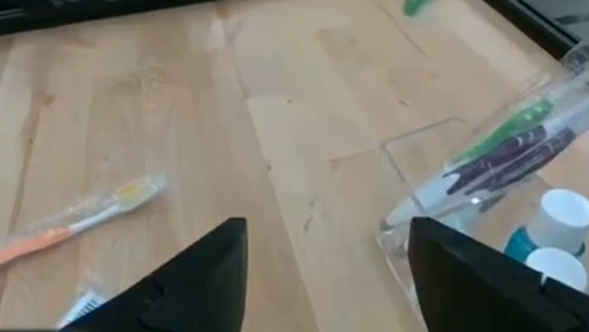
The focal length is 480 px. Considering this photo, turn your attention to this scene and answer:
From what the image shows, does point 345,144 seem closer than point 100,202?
No

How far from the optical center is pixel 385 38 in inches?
19.39

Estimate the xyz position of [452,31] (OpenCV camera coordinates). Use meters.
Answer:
(0.167, -0.143, 0.499)

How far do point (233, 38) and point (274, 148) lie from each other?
181 millimetres

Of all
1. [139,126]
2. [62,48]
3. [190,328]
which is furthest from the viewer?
[62,48]

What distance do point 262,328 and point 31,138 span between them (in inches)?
10.70

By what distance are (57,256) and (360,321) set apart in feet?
0.67

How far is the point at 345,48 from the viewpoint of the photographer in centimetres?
48.2

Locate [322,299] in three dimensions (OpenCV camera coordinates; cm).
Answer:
(1.6, 8.0, 28.6)

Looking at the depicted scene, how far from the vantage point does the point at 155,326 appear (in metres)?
0.06

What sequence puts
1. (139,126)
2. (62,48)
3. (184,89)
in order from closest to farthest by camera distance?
(139,126)
(184,89)
(62,48)

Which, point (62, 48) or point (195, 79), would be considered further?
point (62, 48)

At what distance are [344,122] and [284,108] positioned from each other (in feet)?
0.18

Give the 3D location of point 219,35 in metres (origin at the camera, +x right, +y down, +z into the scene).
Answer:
(-0.082, -0.143, 0.510)

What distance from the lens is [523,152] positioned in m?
0.23

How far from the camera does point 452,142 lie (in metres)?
0.38

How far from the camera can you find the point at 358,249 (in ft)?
1.02

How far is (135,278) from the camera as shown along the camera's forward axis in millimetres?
299

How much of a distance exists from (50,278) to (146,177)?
0.318ft

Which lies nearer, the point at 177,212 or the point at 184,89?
the point at 177,212

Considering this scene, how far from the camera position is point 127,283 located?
0.975ft

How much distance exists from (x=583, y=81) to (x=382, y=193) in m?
0.16

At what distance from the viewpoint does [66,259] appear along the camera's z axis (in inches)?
12.23
